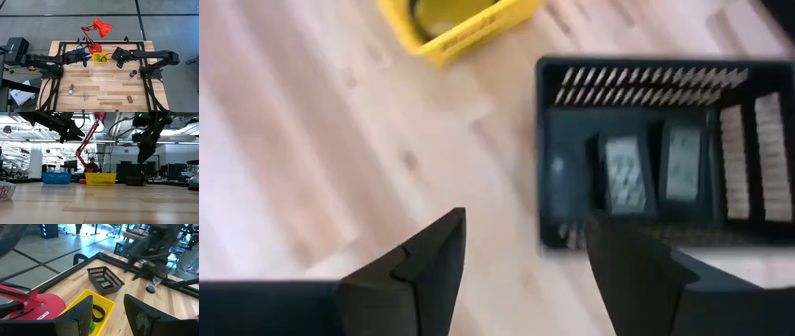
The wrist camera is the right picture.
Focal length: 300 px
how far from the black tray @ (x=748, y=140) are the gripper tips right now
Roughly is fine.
19 centimeters

